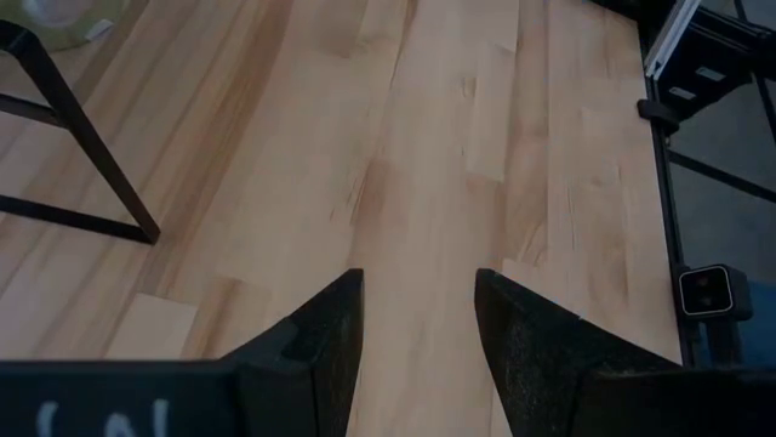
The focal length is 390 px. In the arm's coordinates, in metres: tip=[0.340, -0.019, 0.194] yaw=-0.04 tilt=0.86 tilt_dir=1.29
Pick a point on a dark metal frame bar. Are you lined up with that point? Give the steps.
Dark metal frame bar: pixel (63, 114)
Where the gripper would land, going straight down: (330, 374)
Error right in the picture ≈ -0.133 m
Error up in the picture ≈ 0.078 m
Picture right, in the arm's axes = (cos(yaw), sin(yaw)) = (cos(-0.04), sin(-0.04)) = (0.999, -0.040)
Picture up, in the arm's axes = (-sin(yaw), cos(yaw)) = (0.040, 0.999)
Move = error right * picture right + error up * picture up = -0.133 * (0.999, -0.040) + 0.078 * (0.040, 0.999) = (-0.130, 0.083) m
New position = tip + move = (0.340, -0.019) + (-0.130, 0.083) = (0.210, 0.064) m
Length of the move = sqrt((-0.130)^2 + 0.083^2) = 0.154 m
Lined up (within 0.02 m)? 0.154 >= 0.02, so no
